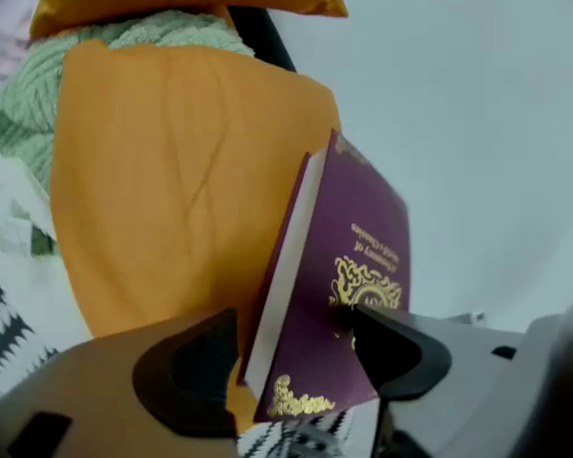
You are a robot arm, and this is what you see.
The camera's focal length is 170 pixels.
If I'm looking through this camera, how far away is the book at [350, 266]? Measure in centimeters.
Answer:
About 12.0 centimeters.
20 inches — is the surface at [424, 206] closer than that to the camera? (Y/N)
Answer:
Y
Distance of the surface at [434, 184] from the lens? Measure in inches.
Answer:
Approximately 12.0 inches.
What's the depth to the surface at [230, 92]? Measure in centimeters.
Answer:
Around 13.2 centimeters.
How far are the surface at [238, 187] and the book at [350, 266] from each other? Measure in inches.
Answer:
It comes to 4.3 inches.
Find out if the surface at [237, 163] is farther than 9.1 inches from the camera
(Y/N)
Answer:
N
